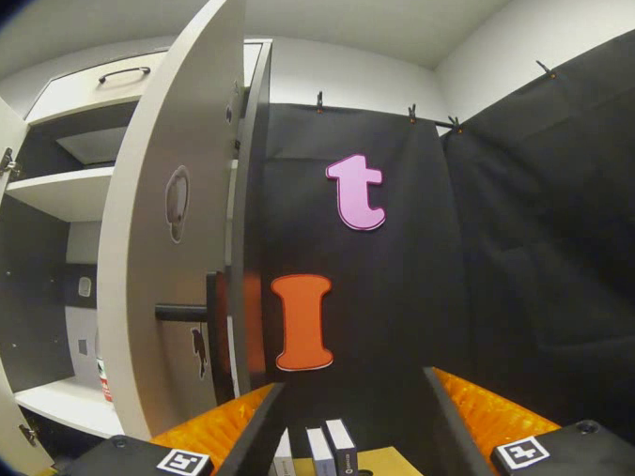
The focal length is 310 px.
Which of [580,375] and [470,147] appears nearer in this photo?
[580,375]

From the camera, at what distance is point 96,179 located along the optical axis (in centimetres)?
35.4

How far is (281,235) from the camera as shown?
82.3 centimetres

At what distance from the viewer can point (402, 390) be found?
785 mm

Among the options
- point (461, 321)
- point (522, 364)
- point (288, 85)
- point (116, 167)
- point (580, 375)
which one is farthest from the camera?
point (288, 85)

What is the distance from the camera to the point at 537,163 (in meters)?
0.70

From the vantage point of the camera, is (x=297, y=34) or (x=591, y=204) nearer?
(x=591, y=204)

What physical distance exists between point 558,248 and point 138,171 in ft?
3.05

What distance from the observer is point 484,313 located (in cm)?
84.4

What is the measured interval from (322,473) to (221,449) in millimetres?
541

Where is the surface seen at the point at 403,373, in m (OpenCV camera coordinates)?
(0.254, 0.464, 0.797)

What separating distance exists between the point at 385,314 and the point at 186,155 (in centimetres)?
77.1

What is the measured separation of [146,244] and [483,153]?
1.10 m

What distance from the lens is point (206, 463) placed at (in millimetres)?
61

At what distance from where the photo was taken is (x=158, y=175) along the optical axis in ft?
0.45

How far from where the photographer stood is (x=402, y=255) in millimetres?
874

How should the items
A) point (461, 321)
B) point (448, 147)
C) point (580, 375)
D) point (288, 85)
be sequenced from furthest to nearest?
point (288, 85), point (448, 147), point (461, 321), point (580, 375)

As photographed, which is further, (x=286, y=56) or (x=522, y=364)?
(x=286, y=56)

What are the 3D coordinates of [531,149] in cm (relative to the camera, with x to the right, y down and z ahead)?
(64.9, -32.4, 72.1)

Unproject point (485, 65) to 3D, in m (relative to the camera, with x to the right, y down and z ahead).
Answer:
(0.961, -1.200, 1.308)

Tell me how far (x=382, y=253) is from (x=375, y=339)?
0.29 meters

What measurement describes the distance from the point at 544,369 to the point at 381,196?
797 millimetres

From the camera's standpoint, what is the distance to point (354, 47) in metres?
1.69
